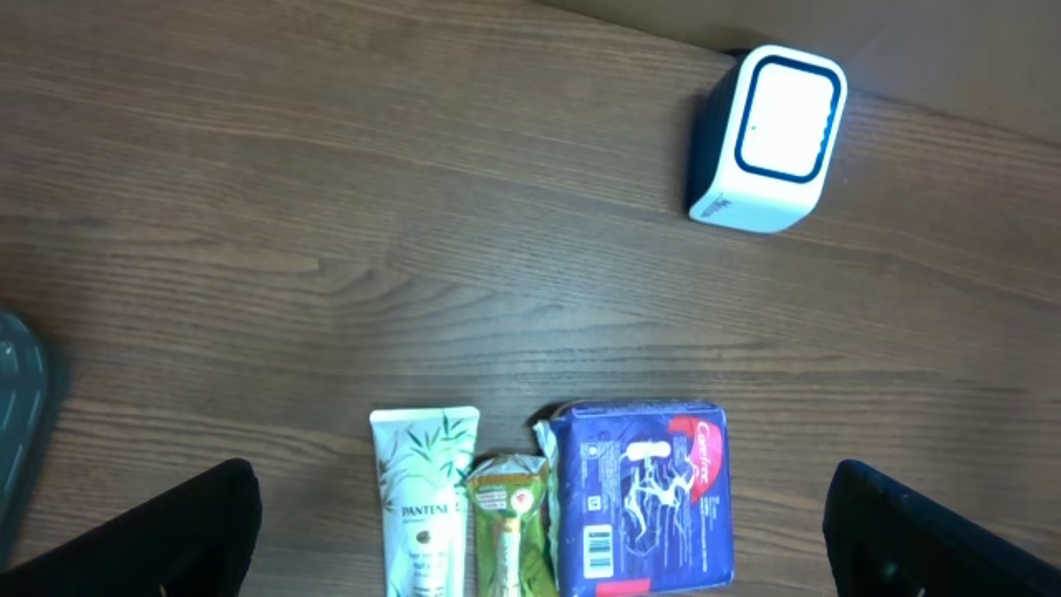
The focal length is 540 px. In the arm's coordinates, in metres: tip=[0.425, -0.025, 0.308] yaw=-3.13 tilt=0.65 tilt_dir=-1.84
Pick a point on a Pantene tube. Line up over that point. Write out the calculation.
Pantene tube: pixel (425, 436)
Going straight down, the gripper lands at: (443, 412)
Offset right in the picture ~ -0.012 m
Offset up in the picture ~ -0.017 m
Picture right, in the arm's axes = (cos(yaw), sin(yaw)) = (cos(-3.13), sin(-3.13)) = (-1.000, -0.012)
Picture up, in the arm's axes = (-sin(yaw), cos(yaw)) = (0.012, -1.000)
Move = offset right * picture right + offset up * picture up = -0.012 * (-1.000, -0.012) + (-0.017) * (0.012, -1.000) = (0.012, 0.017) m
New position = tip + move = (0.425, -0.025) + (0.012, 0.017) = (0.437, -0.008) m
Distance to move = sqrt(0.012**2 + 0.017**2) = 0.021 m
Already lined up (within 0.02 m)? 0.021 >= 0.02, so no
